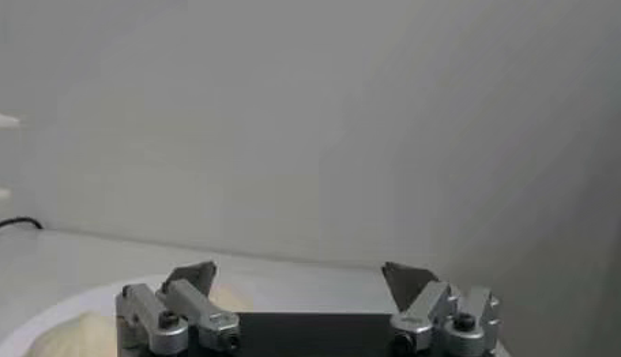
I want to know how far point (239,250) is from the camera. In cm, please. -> approximately 63.1 centimetres
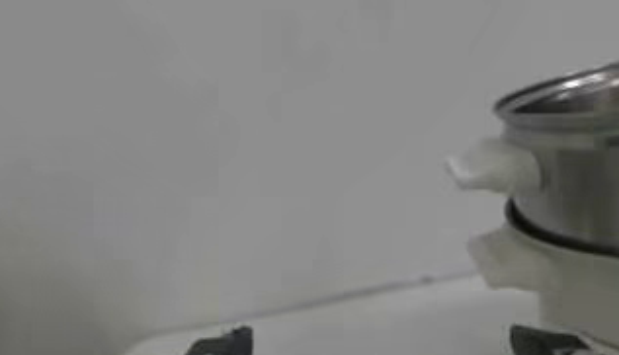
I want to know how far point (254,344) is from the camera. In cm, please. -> approximately 67.4 centimetres
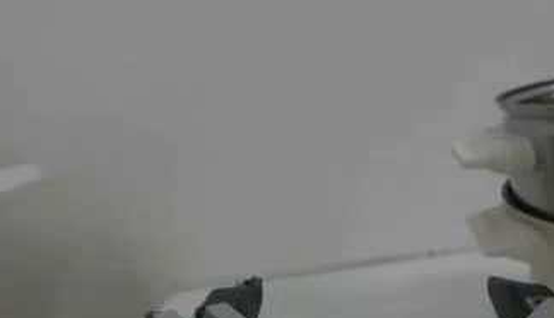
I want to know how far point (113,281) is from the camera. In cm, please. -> approximately 80.8 centimetres
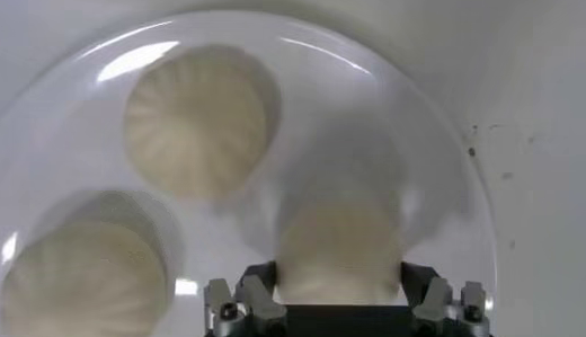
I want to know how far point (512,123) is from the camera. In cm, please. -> approximately 24.9 centimetres
